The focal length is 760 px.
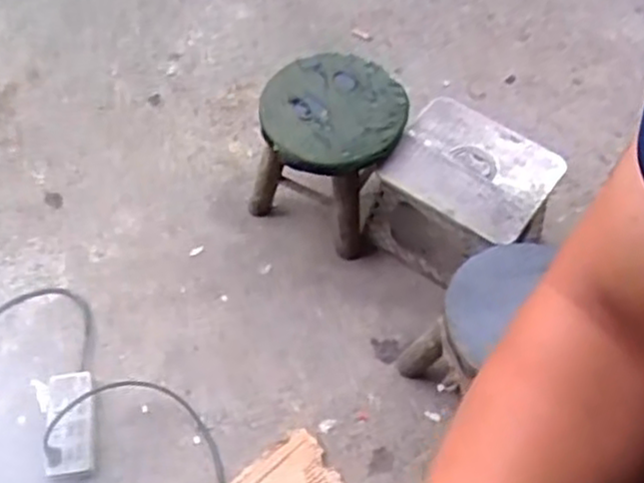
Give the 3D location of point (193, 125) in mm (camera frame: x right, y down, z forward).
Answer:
(-299, -269, 1745)

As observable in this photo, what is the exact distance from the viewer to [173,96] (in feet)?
5.96

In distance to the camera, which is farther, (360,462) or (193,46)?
(193,46)

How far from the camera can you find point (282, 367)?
1373 mm

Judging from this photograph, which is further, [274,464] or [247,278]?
[247,278]

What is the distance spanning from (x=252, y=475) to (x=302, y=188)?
1.927 ft

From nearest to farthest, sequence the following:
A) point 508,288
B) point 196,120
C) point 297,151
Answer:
point 508,288, point 297,151, point 196,120

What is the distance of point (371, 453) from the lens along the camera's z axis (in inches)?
50.80

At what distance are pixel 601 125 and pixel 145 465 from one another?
1.22 metres

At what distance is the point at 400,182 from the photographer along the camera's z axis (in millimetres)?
1342

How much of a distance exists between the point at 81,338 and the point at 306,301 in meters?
0.43

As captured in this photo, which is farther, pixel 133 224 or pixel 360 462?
pixel 133 224

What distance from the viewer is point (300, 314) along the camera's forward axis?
4.660 feet

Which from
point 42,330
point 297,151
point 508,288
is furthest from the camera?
point 42,330

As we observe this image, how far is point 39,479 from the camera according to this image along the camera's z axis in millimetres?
1283

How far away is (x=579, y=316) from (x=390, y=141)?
1.02m

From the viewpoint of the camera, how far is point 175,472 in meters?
1.28

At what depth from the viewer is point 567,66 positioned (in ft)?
6.11

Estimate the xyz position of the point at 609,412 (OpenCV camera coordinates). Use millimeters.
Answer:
(129, 77, 344)

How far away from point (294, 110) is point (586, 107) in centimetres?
78.6

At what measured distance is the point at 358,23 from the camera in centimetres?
198.2

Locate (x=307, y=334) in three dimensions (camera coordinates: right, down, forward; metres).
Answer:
(-0.028, 0.172, 1.398)

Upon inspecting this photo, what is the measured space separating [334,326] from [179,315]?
0.977 feet
